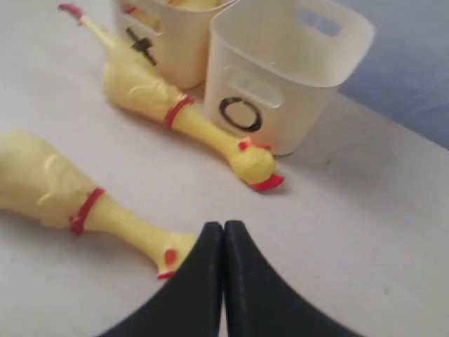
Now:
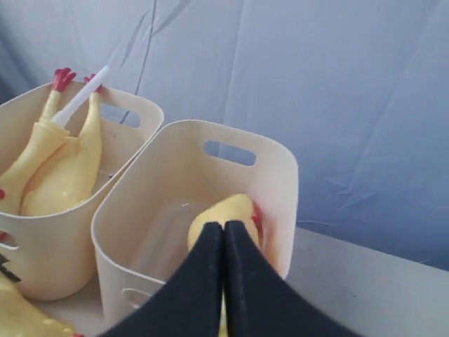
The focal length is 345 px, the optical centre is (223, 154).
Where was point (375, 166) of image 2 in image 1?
out of view
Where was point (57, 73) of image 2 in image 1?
out of view
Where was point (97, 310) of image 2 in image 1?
[199, 102]
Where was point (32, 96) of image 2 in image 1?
out of view
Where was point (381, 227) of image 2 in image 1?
[445, 138]
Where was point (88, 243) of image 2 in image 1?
[206, 45]
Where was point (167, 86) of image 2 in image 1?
out of view
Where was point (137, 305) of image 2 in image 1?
[233, 83]
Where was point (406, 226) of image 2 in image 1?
out of view
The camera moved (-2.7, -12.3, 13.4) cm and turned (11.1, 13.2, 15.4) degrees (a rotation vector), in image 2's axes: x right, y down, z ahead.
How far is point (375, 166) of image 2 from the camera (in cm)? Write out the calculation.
Match in image 1: out of view, so can't triangulate
Estimated depth ≈ 59.6 cm
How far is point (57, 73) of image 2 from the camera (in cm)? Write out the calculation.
Match in image 1: out of view, so can't triangulate
Estimated depth ≈ 49.2 cm
